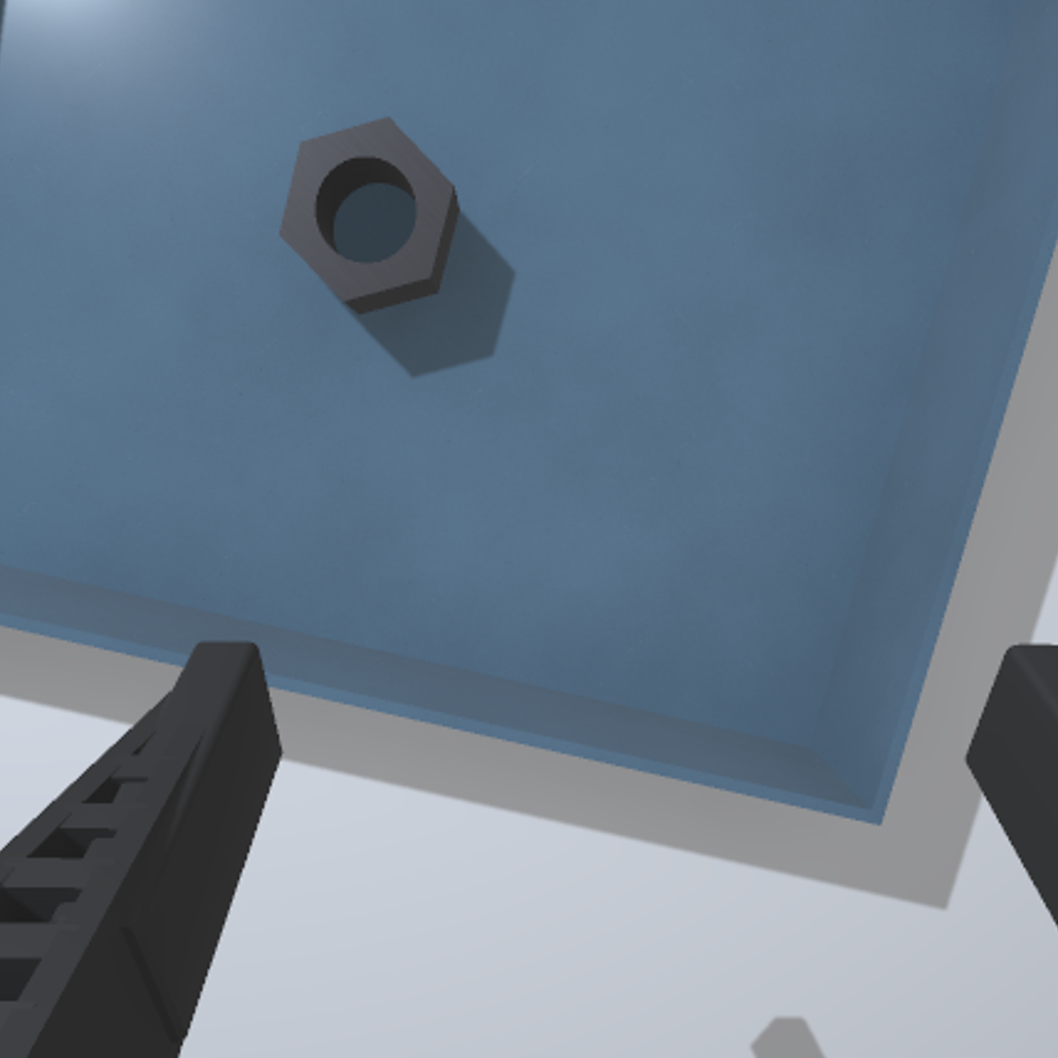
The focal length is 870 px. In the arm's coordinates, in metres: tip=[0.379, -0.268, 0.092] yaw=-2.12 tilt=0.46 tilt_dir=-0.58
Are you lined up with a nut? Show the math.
Nut: pixel (352, 171)
Going straight down, the gripper lands at: (565, 567)
Gap right in the image ≈ -0.055 m
Gap up in the image ≈ 0.101 m
Image right, in the arm's axes = (cos(yaw), sin(yaw)) = (cos(-2.12), sin(-2.12)) = (-0.522, -0.853)
Image up, in the arm's axes = (-sin(yaw), cos(yaw)) = (0.853, -0.522)
Move = gap right × image right + gap up × image up = -0.055 × (-0.522, -0.853) + 0.101 × (0.853, -0.522) = (0.115, -0.006) m
Target = tip + move = (0.379, -0.268) + (0.115, -0.006) = (0.494, -0.274) m
Distance to move = √(0.115² + (-0.006)²) = 0.115 m
Lined up (within 0.02 m)? 0.115 ≥ 0.02, so no
